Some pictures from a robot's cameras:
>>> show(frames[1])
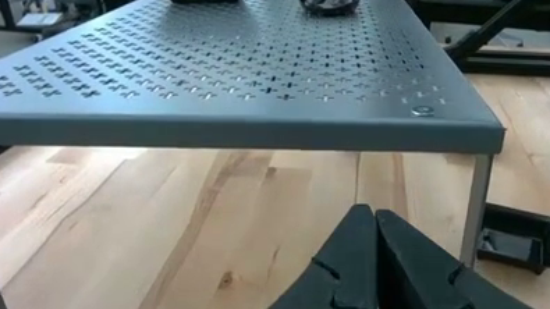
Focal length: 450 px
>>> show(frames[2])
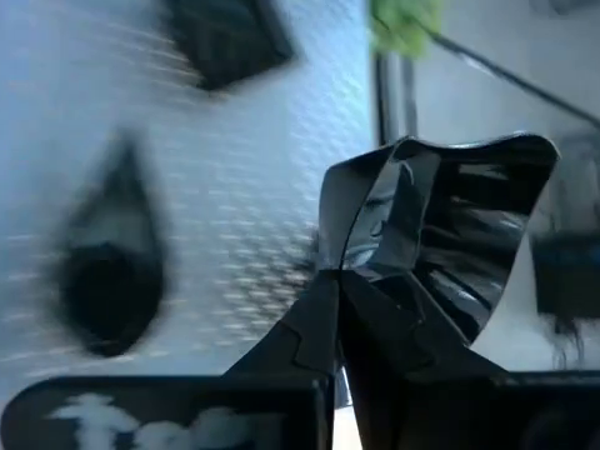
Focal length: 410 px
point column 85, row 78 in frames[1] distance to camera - 0.206 m.
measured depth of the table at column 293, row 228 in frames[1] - 0.353 m.
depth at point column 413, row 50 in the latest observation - 0.415 m.
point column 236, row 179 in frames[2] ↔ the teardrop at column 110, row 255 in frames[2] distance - 0.078 m.
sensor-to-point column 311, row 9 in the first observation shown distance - 0.336 m.
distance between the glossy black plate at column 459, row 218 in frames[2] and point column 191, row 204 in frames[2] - 0.136 m.
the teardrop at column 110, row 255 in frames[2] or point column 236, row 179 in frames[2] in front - The teardrop at column 110, row 255 in frames[2].
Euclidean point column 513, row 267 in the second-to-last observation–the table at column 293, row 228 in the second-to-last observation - 0.166 m.
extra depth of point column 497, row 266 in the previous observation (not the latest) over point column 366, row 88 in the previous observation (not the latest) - 0.127 m.
